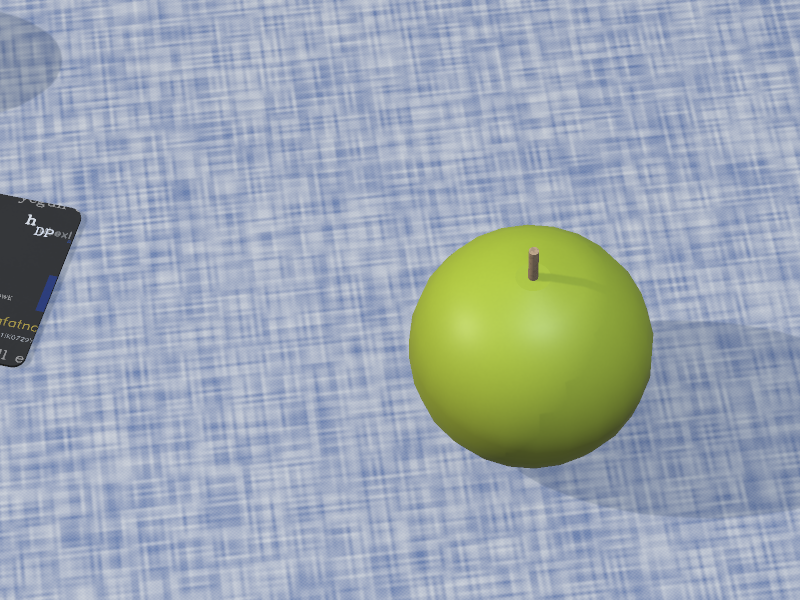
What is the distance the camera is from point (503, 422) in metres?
0.88

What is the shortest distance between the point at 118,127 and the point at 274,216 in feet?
0.17

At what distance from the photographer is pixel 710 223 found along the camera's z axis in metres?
0.97

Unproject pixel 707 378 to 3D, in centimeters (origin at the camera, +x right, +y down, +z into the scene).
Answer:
(7.9, 2.0, 93.6)

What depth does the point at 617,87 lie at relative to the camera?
3.270 ft

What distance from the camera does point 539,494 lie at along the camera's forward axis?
91.4cm

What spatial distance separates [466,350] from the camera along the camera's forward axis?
882 millimetres

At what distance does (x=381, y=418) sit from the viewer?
92.9 centimetres

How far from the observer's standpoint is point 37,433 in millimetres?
927

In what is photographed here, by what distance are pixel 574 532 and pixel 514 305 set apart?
0.06m

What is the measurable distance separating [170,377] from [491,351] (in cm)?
10.0

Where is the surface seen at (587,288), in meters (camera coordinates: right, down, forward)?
(0.046, -0.003, 0.886)

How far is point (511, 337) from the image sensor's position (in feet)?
2.88

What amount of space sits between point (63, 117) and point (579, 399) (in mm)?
189

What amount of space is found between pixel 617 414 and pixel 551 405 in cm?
2.1

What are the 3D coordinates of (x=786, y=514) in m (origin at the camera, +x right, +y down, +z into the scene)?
(0.097, 0.054, 0.910)

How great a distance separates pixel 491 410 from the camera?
884 mm

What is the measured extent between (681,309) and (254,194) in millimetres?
119
